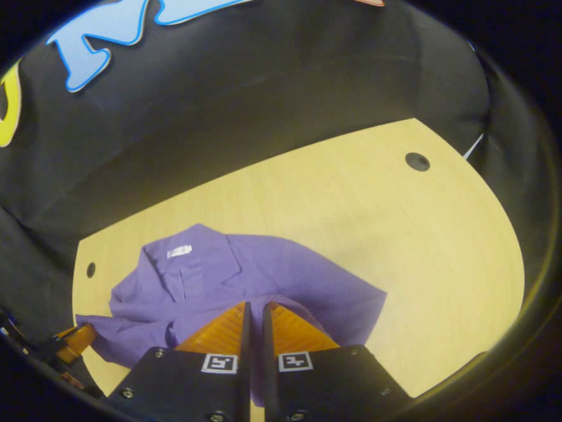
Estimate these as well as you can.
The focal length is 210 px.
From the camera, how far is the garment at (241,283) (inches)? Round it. About 11 inches
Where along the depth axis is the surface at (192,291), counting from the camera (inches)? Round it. About 11 inches
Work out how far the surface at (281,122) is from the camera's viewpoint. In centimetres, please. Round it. About 37 centimetres
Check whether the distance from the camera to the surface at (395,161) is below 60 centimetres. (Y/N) Y
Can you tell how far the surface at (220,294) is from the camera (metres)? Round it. About 0.27 metres
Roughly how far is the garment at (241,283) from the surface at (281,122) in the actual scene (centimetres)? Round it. About 34 centimetres
